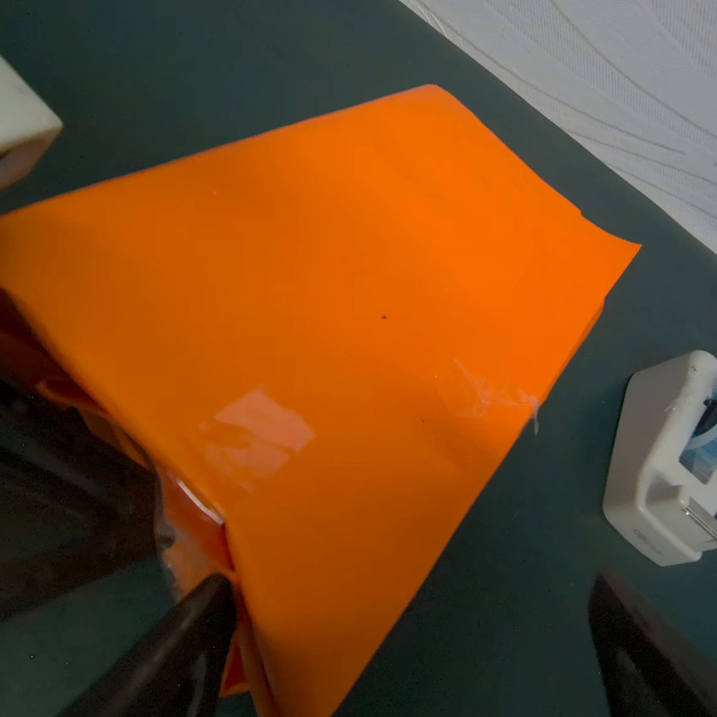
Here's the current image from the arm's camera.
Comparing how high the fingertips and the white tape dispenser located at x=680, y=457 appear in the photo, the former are lower.
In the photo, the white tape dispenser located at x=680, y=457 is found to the right of the gripper.
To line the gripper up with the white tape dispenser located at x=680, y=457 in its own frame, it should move 169 mm to the right and 74 mm down.
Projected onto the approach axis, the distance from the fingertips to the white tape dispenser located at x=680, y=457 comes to 142 mm.
